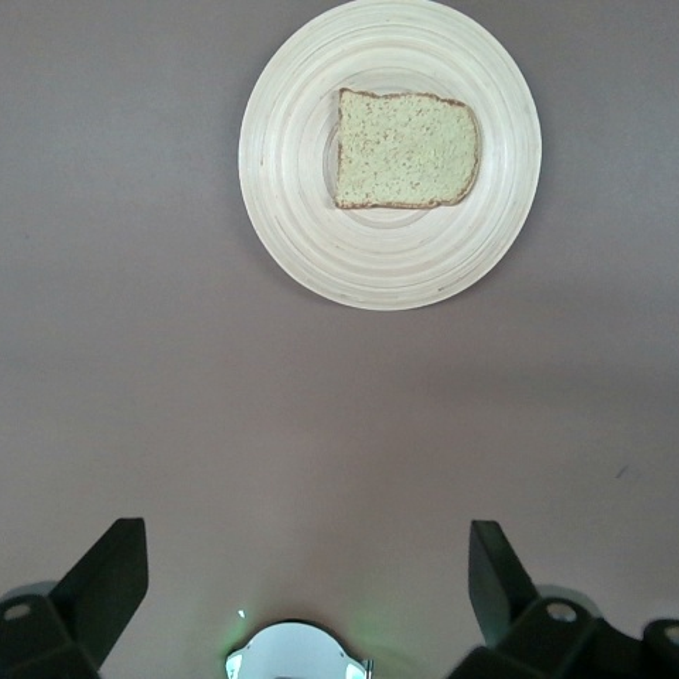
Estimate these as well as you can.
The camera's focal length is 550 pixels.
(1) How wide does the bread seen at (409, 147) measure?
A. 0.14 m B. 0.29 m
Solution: A
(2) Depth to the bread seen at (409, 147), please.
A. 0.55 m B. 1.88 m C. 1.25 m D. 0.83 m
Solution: A
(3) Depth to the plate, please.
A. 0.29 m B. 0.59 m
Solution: B
